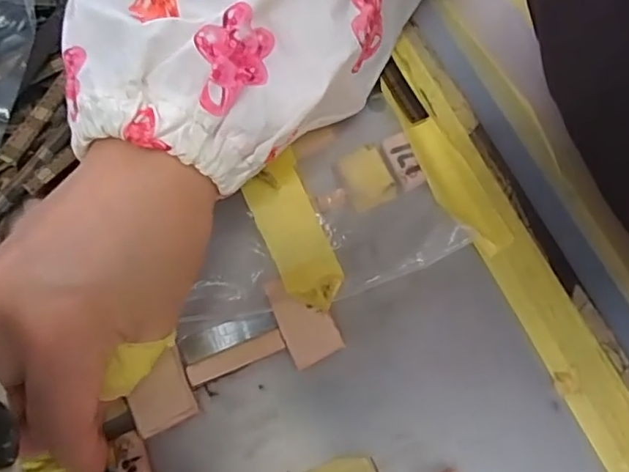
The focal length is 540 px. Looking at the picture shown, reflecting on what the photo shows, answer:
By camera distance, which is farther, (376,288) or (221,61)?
(376,288)

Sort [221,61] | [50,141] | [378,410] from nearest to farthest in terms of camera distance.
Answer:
[221,61], [378,410], [50,141]

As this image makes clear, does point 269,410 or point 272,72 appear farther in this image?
point 269,410

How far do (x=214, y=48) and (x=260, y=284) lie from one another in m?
0.093

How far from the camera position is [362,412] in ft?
0.685

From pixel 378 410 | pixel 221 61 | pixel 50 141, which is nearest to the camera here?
pixel 221 61

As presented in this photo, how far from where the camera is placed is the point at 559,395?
209mm

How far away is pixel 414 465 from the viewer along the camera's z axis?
20.2cm

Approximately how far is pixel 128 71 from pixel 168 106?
1.8 centimetres

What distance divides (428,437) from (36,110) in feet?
0.710

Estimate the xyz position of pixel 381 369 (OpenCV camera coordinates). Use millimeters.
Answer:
(27, 54, 217)

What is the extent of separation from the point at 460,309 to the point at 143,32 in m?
0.162

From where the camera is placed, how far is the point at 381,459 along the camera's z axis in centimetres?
20.0

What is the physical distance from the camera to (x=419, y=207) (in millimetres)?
238

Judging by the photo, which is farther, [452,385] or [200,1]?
[452,385]

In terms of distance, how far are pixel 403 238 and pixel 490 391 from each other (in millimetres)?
72

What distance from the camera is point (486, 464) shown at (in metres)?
0.200

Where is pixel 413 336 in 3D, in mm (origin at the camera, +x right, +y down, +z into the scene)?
(41, 42, 223)

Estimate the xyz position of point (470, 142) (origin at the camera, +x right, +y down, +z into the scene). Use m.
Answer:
(0.073, -0.044, 0.251)

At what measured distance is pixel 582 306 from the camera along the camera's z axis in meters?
0.220

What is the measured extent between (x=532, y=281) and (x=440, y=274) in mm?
38

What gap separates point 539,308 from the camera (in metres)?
0.220

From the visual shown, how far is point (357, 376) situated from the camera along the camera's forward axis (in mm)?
215
